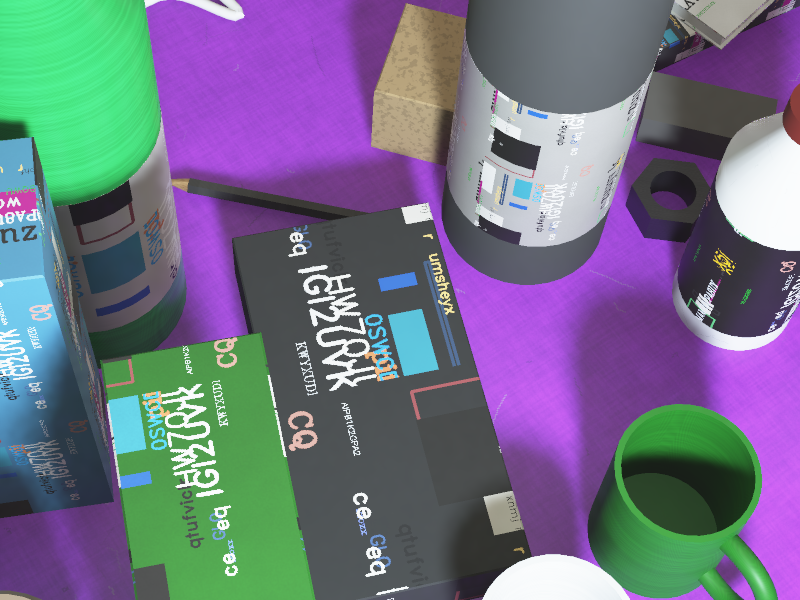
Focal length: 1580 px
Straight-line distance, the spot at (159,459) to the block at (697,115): 0.43 m.
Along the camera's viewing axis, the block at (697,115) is 0.86 m out.
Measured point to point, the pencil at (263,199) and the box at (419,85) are 0.10 m apart.
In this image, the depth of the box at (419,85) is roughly 0.82 m.
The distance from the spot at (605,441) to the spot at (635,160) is 0.17 m.
